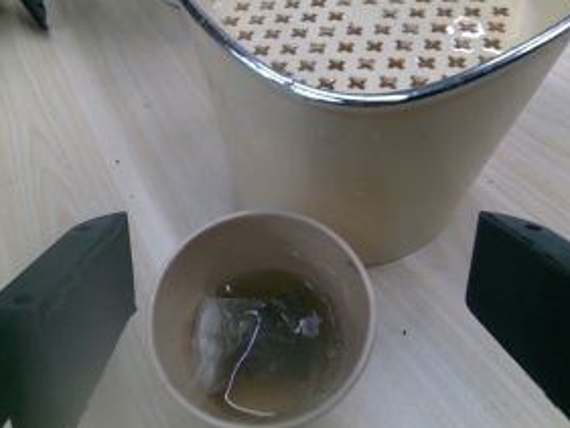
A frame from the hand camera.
The spot at pixel <353, 240> appears at a camera distance of 8.1 inches.
The spot at pixel <481, 67> sits 4.9 inches from the camera.
From where the picture was taken, the spot at pixel <453, 226> is about 9.8 inches away.
The estimated depth of the spot at pixel <124, 207> from the camera is 10.3 inches.
The camera sees the spot at pixel <163, 136> at a depth of 11.5 inches.
The depth of the spot at pixel <528, 216> is 9.9 inches.
